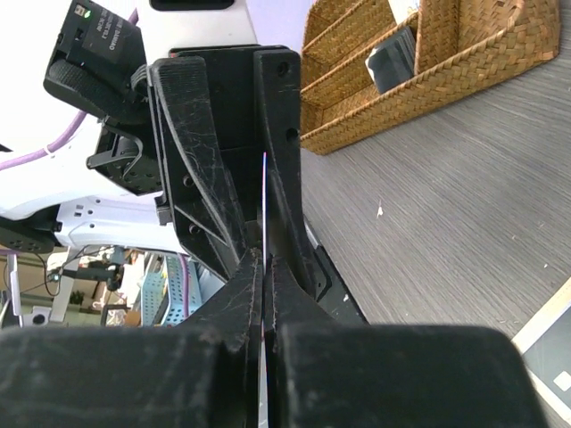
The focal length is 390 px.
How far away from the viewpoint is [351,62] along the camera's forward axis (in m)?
0.52

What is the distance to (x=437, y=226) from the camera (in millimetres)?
398

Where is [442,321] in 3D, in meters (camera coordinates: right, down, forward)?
(0.148, 0.102, 0.367)

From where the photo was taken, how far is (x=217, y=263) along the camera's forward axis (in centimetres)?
20.1

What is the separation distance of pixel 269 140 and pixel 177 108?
46 mm

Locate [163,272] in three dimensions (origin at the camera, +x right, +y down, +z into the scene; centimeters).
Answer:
(-33.8, 16.2, 105.6)

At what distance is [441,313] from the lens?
1.213ft

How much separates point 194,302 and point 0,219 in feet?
1.74

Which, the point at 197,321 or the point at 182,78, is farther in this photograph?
the point at 182,78

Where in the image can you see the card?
(265, 191)

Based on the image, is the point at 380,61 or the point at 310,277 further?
the point at 380,61

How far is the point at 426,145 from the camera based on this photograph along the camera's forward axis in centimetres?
43.9

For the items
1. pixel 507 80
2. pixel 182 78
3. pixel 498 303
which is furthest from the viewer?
pixel 507 80

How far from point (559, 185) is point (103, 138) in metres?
0.38

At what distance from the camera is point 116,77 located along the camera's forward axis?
0.788 ft

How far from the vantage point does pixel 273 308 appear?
88 millimetres

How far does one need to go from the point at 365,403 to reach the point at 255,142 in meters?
0.19

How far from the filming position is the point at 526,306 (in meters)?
0.31
